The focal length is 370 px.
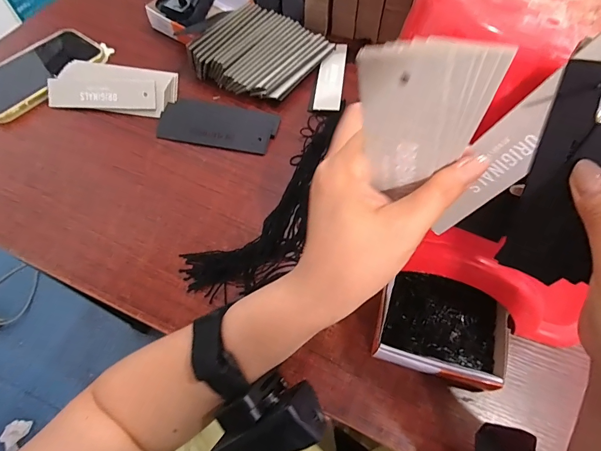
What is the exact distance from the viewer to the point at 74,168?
395 mm

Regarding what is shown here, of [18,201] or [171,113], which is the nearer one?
[18,201]

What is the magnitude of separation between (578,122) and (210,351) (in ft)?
0.729

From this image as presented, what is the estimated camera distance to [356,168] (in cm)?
17.5

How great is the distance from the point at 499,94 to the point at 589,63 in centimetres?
3.8

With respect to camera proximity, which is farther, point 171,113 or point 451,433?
point 171,113

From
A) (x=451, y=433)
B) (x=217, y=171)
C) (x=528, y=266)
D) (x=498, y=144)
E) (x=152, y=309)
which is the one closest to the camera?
(x=498, y=144)

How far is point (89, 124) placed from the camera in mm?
426

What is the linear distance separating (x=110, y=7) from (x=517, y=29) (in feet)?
1.881

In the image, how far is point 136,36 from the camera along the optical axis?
51.4 cm

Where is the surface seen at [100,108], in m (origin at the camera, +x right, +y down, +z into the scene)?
(-0.235, -0.138, 0.436)

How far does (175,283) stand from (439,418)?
0.821 ft

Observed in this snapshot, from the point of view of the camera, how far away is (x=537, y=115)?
0.172 m

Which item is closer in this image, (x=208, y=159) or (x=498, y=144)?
(x=498, y=144)

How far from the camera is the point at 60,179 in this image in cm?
38.6

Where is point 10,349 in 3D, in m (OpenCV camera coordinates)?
(-0.809, 0.346, 1.041)

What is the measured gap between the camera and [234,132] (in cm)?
43.0

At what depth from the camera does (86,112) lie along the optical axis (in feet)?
1.434

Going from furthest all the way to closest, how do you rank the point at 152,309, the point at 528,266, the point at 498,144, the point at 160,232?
the point at 160,232 > the point at 152,309 > the point at 528,266 > the point at 498,144

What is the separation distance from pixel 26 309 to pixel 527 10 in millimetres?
1331

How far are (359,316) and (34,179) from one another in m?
0.353

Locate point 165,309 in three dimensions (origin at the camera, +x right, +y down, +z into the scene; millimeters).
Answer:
(-121, 76, 332)

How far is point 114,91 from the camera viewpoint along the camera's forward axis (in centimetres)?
43.1
